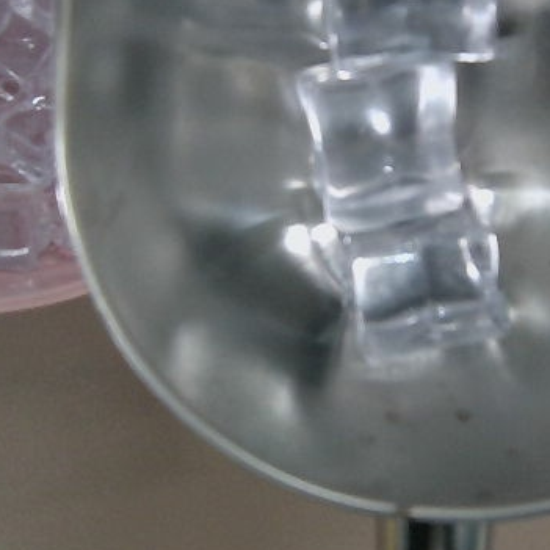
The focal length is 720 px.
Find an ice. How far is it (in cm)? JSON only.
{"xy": [379, 115], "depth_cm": 12.3}
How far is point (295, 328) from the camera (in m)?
0.121
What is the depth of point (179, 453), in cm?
27.6
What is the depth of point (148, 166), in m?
0.126
